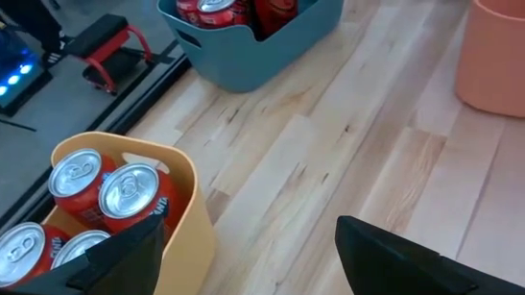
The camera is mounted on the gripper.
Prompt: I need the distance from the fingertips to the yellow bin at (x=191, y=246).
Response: roughly 16.7 cm

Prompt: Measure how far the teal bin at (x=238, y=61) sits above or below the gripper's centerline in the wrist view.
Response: Looks like 5.7 cm up.

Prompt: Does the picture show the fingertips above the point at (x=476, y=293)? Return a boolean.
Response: True.

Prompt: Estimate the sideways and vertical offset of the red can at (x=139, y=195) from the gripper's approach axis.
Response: The alignment correction needed for the red can at (x=139, y=195) in the gripper's frame is 7.9 cm to the left and 5.0 cm down.

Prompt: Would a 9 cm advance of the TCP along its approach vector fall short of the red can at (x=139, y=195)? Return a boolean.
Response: True

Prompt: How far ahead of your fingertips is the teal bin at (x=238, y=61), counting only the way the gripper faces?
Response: Around 36.3 cm forward.

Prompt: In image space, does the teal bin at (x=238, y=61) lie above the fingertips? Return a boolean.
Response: True.

